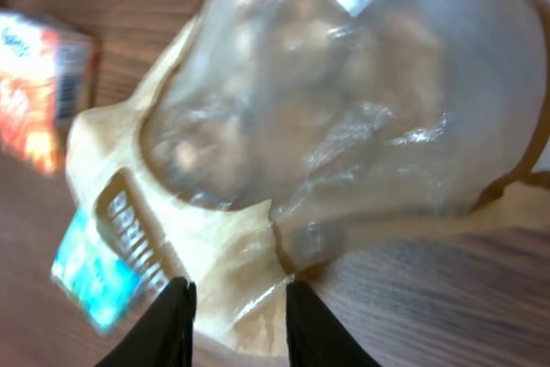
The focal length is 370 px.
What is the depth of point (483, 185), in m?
0.128
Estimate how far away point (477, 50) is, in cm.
11.9
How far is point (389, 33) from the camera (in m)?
0.128
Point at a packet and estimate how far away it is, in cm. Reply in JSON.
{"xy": [42, 52], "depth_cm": 17.7}
